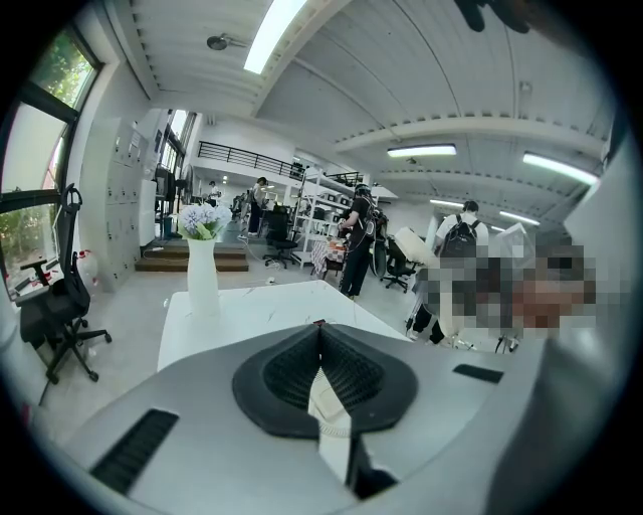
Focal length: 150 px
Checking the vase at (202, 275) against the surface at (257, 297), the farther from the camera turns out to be the surface at (257, 297).
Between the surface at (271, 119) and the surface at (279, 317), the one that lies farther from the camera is the surface at (271, 119).
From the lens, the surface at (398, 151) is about 215 centimeters away.
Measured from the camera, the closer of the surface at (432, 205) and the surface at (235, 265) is the surface at (235, 265).
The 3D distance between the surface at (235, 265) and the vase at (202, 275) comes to 221 centimeters.
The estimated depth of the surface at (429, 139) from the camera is 185 centimeters.
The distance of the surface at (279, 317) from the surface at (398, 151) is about 300 centimeters.
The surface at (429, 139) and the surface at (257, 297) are 324 centimeters apart.
